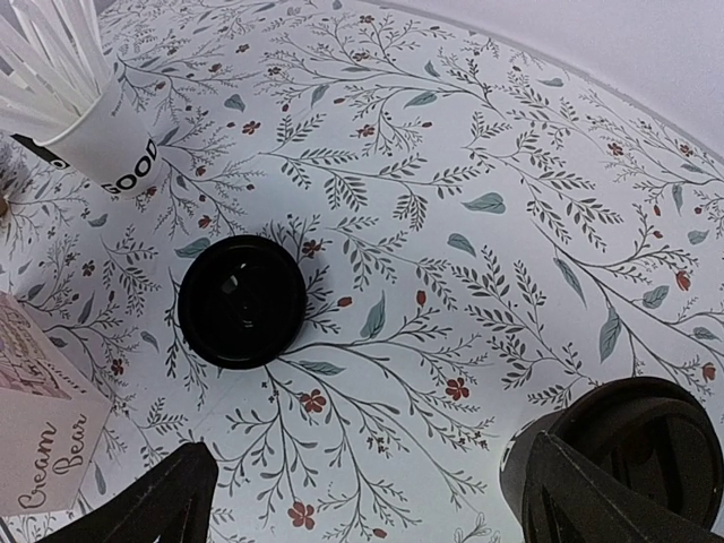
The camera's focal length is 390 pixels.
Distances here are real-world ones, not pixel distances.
distance from point x=361, y=218 to point x=369, y=287 is roughly 5.3 centimetres
Comparing point x=252, y=83 and point x=282, y=220, the more distant object is point x=252, y=83.
From where the picture was taken, point x=268, y=267 is about 25.2 centimetres away.
Between point x=601, y=356 and point x=252, y=83, the distance is 39.2 centimetres.
Point x=188, y=144 sits 33.0 centimetres from the camera.
